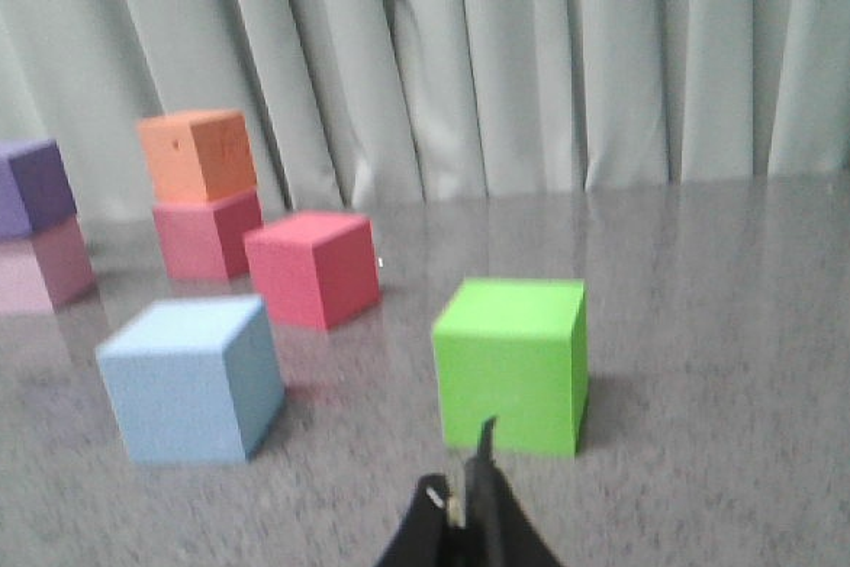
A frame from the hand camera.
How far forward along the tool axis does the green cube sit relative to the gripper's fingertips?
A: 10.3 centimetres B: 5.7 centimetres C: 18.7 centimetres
C: 18.7 centimetres
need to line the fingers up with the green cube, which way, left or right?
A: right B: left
A: right
